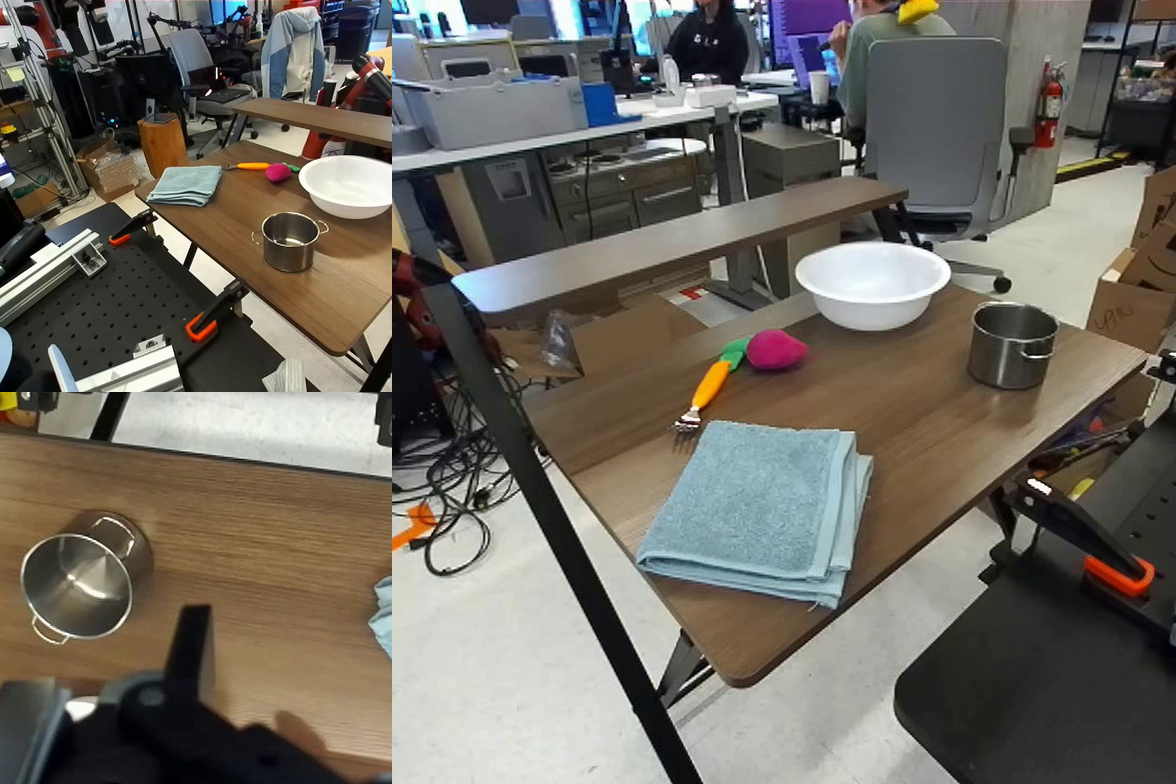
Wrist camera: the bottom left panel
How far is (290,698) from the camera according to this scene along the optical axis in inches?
25.13

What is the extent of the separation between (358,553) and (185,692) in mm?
458

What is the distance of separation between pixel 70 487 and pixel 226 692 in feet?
0.793

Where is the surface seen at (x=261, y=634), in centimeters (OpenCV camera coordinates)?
(6.1, 4.3, 61.5)

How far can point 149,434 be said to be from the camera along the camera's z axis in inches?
51.09

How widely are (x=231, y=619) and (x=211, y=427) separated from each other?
28.40 inches

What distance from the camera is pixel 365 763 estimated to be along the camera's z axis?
0.649 m

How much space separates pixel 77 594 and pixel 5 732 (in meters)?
0.512

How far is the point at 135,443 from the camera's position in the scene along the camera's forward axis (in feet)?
4.304

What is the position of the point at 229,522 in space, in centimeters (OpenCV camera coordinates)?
(2.9, -5.6, 57.4)

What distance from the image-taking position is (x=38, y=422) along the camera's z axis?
3.641 feet

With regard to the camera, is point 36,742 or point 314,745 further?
point 314,745

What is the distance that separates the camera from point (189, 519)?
22.93 inches

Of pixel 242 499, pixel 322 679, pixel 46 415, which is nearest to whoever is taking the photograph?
pixel 242 499

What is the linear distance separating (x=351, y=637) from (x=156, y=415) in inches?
31.93

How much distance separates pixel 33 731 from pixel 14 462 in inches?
20.65

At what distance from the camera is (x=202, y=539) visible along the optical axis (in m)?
0.588

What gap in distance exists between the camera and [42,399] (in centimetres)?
51.2

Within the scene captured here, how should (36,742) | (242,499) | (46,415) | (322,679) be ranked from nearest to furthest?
(36,742) < (242,499) < (322,679) < (46,415)

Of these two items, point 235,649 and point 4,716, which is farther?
point 235,649

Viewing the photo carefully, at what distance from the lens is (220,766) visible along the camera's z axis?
0.090m

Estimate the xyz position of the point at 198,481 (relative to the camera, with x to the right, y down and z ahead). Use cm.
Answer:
(0.3, -9.1, 56.4)
